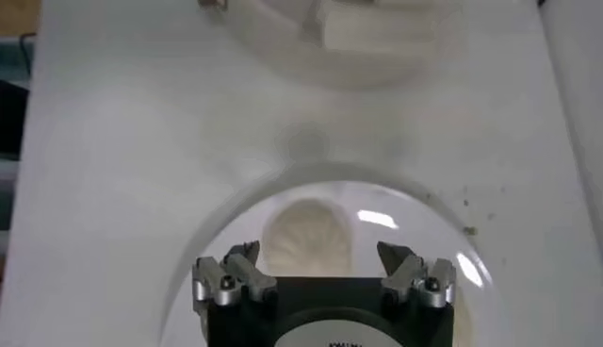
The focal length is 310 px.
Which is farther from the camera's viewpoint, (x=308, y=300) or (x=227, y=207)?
(x=227, y=207)

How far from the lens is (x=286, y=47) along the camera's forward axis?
1.143ft

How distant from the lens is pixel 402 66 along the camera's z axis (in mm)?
362

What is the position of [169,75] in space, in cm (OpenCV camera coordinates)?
(-14.5, -10.5, 32.7)

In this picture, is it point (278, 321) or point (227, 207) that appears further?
point (227, 207)

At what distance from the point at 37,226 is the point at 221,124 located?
0.19 metres

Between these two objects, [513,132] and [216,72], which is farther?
[513,132]

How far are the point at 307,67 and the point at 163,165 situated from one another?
186 mm

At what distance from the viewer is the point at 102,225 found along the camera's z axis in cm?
28.9

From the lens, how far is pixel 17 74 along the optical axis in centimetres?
87.2

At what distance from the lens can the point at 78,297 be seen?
0.27 meters

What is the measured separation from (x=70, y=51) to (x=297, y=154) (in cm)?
26.2

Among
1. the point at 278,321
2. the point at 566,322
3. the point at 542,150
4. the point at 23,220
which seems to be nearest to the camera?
the point at 278,321

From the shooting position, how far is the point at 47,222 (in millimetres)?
284

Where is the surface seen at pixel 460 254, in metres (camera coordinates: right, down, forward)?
(0.150, 0.077, 0.297)

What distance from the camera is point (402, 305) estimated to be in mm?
140

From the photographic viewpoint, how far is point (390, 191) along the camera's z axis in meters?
0.29

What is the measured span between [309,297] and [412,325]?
0.05m

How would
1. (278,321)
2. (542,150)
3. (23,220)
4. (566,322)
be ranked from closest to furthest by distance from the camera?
1. (278,321)
2. (23,220)
3. (566,322)
4. (542,150)

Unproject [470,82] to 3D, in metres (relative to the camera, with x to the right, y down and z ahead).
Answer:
(0.199, -0.111, 0.369)

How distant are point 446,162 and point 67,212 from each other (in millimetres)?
388

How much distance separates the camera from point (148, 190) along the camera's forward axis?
0.984 ft

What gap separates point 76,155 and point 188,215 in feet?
0.41
